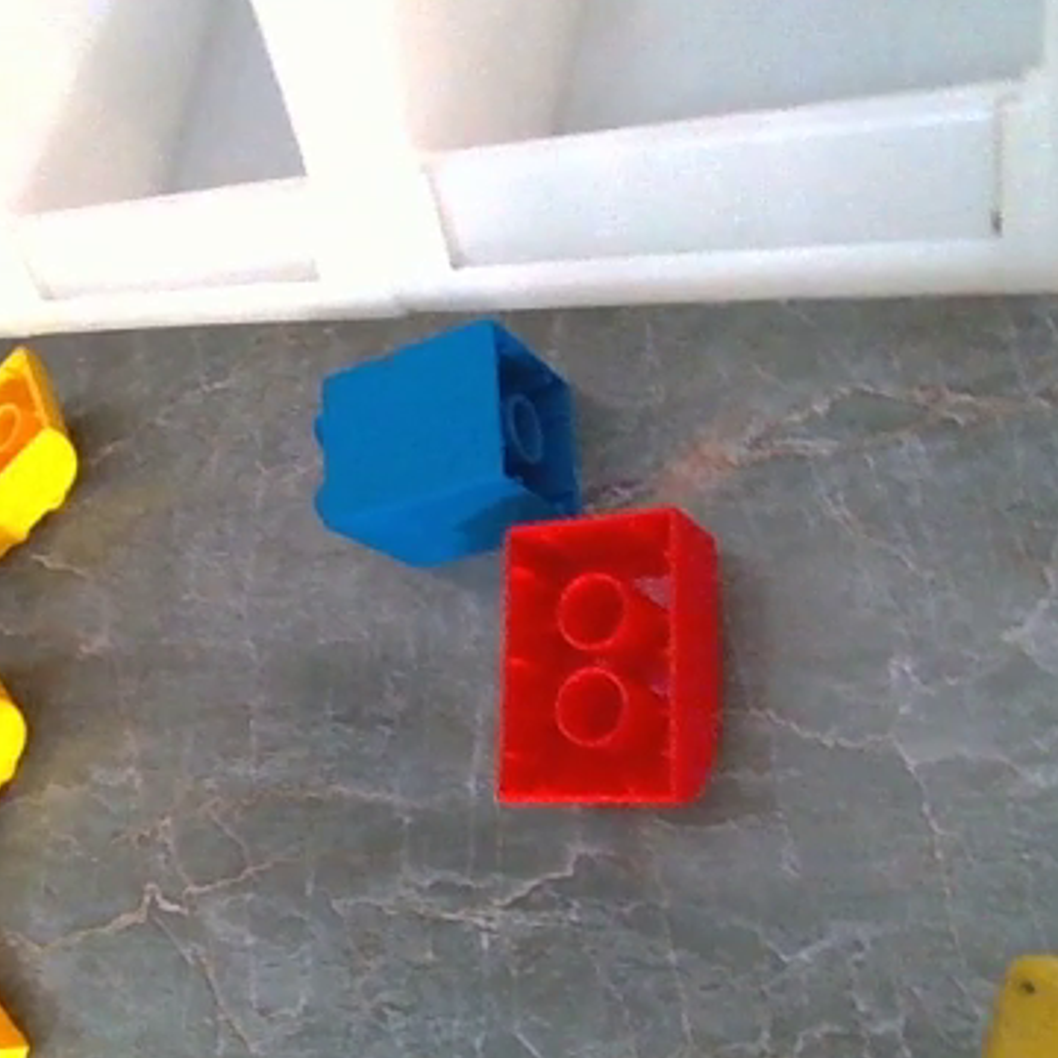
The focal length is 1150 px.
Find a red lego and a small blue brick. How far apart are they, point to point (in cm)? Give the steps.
Red lego: pixel (612, 598), depth ≈ 19.3 cm
Small blue brick: pixel (448, 436), depth ≈ 20.5 cm
Difference across the image ≈ 3.9 cm
Depth difference = 20.5 - 19.3 = 1.2 cm
Total distance = √(difference across the image² + depth difference²) = √(3.9² + 1.2²) = 4.1 cm
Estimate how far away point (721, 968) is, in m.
0.187
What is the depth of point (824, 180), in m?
0.170
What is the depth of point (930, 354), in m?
0.192
